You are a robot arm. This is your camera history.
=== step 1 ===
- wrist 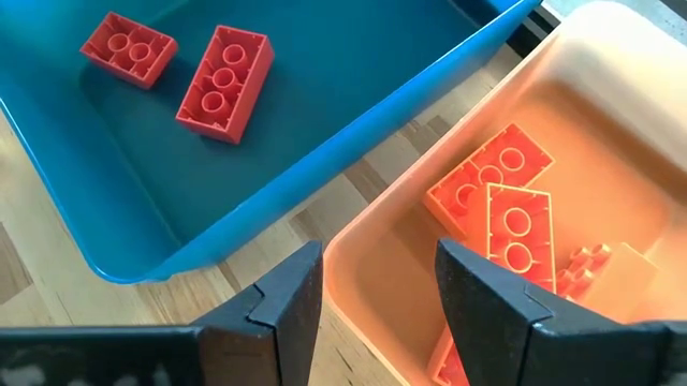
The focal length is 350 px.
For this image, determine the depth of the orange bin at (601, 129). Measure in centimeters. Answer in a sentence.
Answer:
That's 20.8 cm.
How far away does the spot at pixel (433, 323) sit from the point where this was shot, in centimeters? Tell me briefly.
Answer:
Estimated at 19.0 cm.
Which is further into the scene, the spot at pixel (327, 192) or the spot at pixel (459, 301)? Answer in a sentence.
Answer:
The spot at pixel (327, 192), it's more distant.
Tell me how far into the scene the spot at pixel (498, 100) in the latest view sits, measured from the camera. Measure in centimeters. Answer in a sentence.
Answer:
I'd say 17.4 cm.
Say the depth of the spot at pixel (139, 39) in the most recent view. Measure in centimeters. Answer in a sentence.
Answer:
I'd estimate 21.7 cm.
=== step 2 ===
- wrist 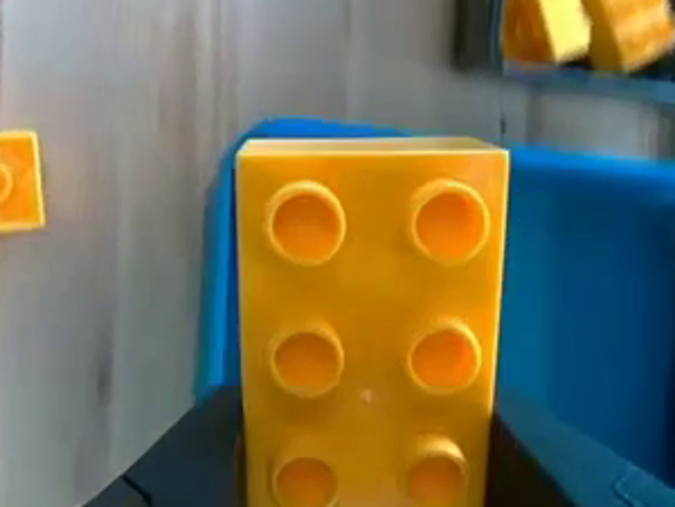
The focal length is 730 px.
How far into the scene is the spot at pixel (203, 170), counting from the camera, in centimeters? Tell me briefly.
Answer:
Looks like 28.9 cm.
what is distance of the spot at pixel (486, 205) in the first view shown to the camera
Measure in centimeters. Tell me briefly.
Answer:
15.7 cm, roughly.
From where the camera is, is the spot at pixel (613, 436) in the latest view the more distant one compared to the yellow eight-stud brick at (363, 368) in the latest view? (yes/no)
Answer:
yes
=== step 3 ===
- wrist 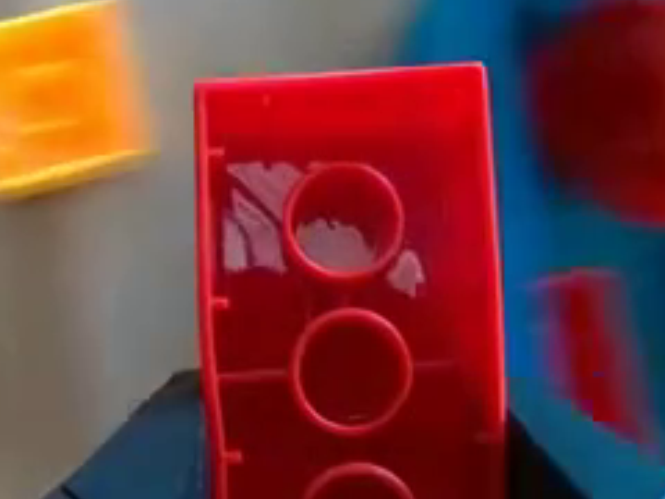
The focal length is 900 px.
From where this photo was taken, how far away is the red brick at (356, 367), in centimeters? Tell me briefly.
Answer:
Roughly 9.7 cm.
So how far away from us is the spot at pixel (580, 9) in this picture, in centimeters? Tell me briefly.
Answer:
21.4 cm.
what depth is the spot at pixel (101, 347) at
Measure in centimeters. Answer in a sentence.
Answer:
It's roughly 19.3 cm from the lens.
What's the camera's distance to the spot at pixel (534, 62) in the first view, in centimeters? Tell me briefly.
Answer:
Somewhere near 16.8 cm.
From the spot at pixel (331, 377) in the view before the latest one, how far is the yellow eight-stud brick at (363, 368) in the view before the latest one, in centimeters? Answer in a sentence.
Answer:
That's roughly 0.4 cm.
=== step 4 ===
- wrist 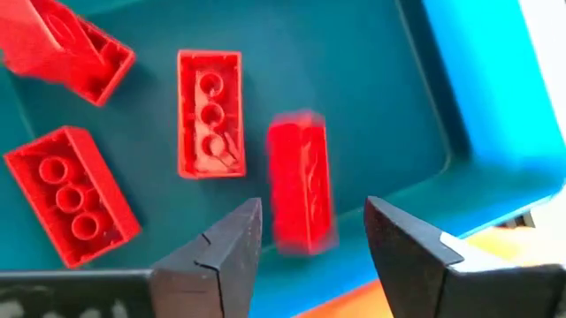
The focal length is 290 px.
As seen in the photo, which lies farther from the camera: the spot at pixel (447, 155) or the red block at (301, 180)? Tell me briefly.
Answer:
Looks like the spot at pixel (447, 155).
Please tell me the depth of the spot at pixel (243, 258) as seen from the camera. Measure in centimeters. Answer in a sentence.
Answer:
It's roughly 7.8 cm from the lens.
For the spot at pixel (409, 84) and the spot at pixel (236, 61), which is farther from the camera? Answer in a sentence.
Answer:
The spot at pixel (409, 84) is further away.
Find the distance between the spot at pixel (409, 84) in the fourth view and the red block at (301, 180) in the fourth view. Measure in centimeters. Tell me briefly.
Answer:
Approximately 11.1 cm.
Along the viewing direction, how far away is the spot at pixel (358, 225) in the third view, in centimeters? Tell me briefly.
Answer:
Somewhere near 9.9 cm.
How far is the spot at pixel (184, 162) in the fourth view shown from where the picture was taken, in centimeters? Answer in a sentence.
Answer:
I'd say 14.8 cm.
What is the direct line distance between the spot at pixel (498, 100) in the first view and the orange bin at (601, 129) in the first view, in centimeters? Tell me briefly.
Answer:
~8.5 cm
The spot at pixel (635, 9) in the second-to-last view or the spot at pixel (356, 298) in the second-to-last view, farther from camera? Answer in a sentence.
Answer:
The more distant is the spot at pixel (635, 9) in the second-to-last view.
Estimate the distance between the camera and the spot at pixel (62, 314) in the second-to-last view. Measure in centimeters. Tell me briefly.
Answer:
About 19.1 cm.
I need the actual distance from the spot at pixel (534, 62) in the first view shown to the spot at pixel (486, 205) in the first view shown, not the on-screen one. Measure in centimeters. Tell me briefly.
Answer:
Roughly 7.6 cm in a straight line.
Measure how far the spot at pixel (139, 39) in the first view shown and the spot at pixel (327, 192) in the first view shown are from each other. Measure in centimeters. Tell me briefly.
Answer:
Looks like 15.4 cm.
